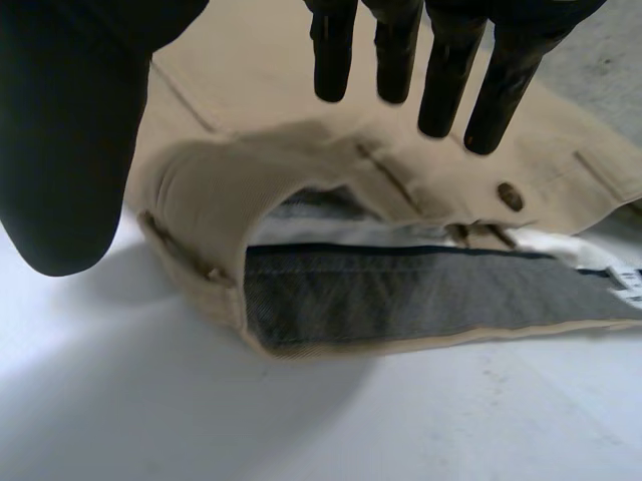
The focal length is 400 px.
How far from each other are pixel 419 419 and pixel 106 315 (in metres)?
0.099

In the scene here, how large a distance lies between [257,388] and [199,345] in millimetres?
21

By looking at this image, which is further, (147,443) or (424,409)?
(424,409)

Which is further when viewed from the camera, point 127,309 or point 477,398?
point 477,398

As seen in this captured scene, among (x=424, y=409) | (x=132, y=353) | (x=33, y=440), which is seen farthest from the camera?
(x=424, y=409)

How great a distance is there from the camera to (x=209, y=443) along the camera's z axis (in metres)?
0.097

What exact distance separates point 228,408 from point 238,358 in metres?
0.015

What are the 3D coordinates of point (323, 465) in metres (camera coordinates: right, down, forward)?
(0.002, 0.061, 0.104)

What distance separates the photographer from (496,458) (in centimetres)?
12.5

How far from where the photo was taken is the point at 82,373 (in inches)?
3.84

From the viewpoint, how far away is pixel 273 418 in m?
0.108

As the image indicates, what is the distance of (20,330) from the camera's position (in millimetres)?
100

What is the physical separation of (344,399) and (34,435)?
78 mm

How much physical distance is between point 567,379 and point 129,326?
16.9 cm

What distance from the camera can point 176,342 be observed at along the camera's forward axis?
112mm

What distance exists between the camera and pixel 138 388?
10.0 centimetres

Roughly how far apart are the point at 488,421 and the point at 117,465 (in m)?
0.113

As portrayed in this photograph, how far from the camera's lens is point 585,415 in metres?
0.152

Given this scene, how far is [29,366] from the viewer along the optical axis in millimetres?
95

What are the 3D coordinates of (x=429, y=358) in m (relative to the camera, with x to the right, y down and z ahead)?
(0.041, 0.044, 0.144)

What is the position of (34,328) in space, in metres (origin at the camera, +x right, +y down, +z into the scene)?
(-0.073, 0.024, 0.101)

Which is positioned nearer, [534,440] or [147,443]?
[147,443]

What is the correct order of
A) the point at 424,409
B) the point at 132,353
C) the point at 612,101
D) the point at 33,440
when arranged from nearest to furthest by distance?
the point at 33,440 < the point at 132,353 < the point at 424,409 < the point at 612,101
